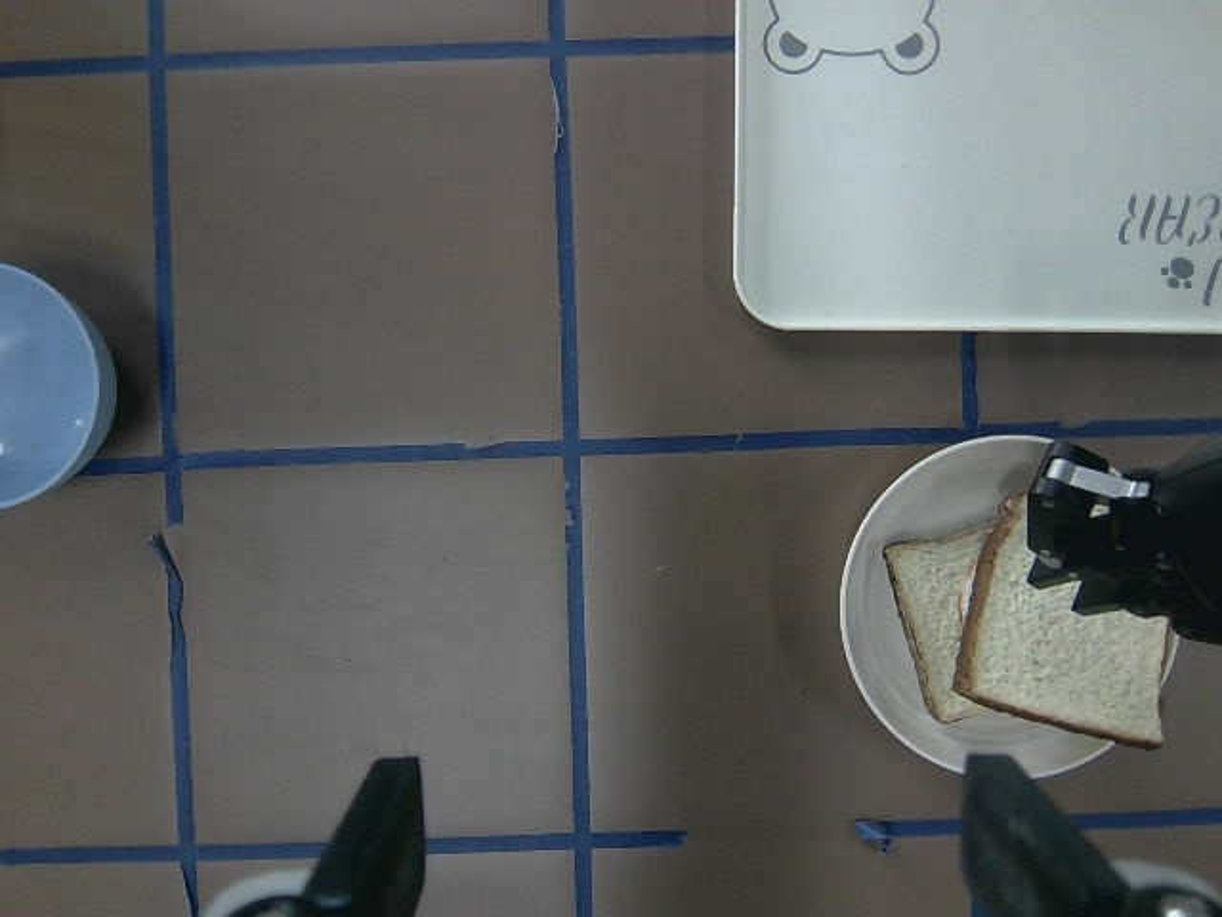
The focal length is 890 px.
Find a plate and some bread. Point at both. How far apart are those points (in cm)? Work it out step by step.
Plate: pixel (957, 488), depth ~ 52.3 cm
Bread: pixel (1037, 660), depth ~ 47.9 cm
Offset across the image ~ 9.5 cm
Depth offset = 52.3 - 47.9 = 4.4 cm
Total distance = sqrt(offset across the image**2 + depth offset**2) = sqrt(9.5**2 + 4.4**2) = 10.5 cm
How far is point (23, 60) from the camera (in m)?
0.526
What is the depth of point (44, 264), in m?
0.528
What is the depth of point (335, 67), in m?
0.526
